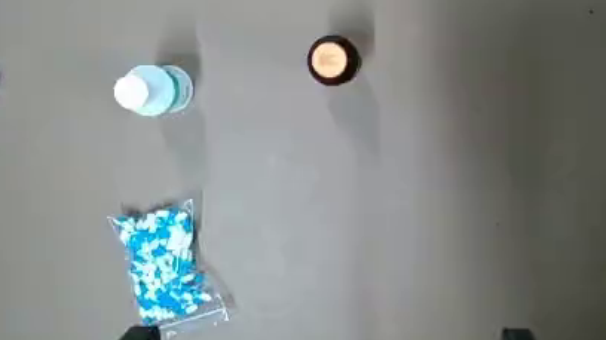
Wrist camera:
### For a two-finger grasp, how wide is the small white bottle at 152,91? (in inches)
1.8 inches

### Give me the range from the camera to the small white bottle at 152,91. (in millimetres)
498 millimetres

